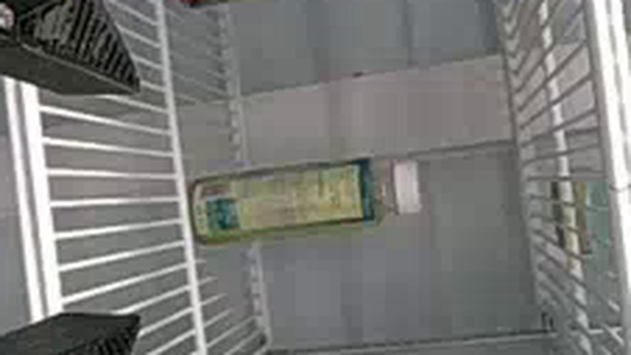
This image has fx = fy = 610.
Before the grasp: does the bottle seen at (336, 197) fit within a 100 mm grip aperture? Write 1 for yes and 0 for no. 1
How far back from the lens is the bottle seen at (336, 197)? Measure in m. approximately 0.445 m
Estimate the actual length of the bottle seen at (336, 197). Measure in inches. approximately 7.1 in
